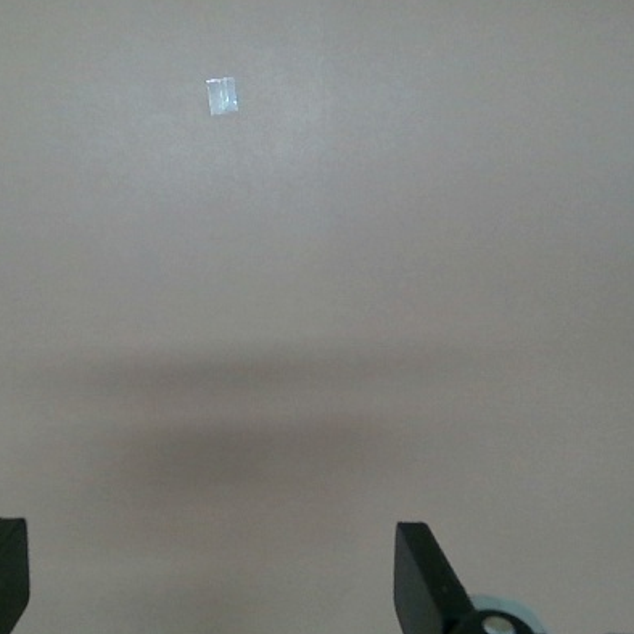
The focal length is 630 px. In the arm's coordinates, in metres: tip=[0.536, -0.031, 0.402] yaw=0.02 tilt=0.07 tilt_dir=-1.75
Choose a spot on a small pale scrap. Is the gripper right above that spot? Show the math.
Small pale scrap: at (221, 89)
Where the gripper would land: (247, 297)
Gap right in the image ≈ -0.018 m
Gap up in the image ≈ 0.182 m
Image right, in the arm's axes = (cos(yaw), sin(yaw)) = (cos(0.02), sin(0.02)) = (1.000, 0.020)
Image up, in the arm's axes = (-sin(yaw), cos(yaw)) = (-0.020, 1.000)
Move = gap right × image right + gap up × image up = -0.018 × (1.000, 0.020) + 0.182 × (-0.020, 1.000) = (-0.022, 0.182) m
Goal = tip + move = (0.536, -0.031) + (-0.022, 0.182) = (0.514, 0.151) m
Distance to move = √((-0.022)² + 0.182²) = 0.183 m
Lined up (within 0.02 m)? 0.183 ≥ 0.02, so no
